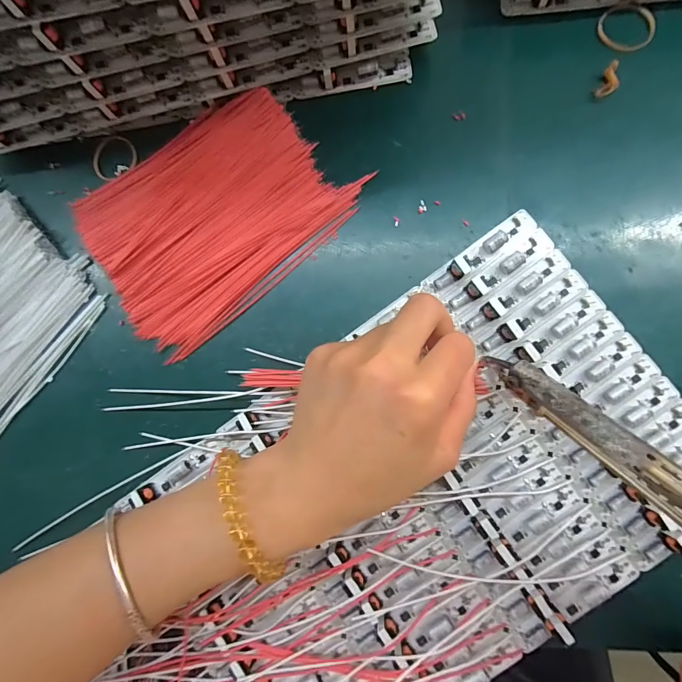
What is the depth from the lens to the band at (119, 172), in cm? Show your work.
Edge pixels: (93, 168), (134, 145)
True size parallel to the image plane ≈ 3.1 cm
Size in pixels = √((134 − 93)² + (168 − 145)²) = 47 px
Focal length ≈ 390 px
Depth = focal length × true size ÷ size in pixels = 390 × 3.1 ÷ 47 = 25.7 cm
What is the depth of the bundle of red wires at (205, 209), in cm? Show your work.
Edge pixels: (156, 346), (376, 173)
True size parallel to the image plane ≈ 17.2 cm
Size in pixels = √((376 − 156)² + (346 − 173)²) = 280 px
Depth = focal length × true size ÷ size in pixels = 390 × 17.2 ÷ 280 = 24.0 cm
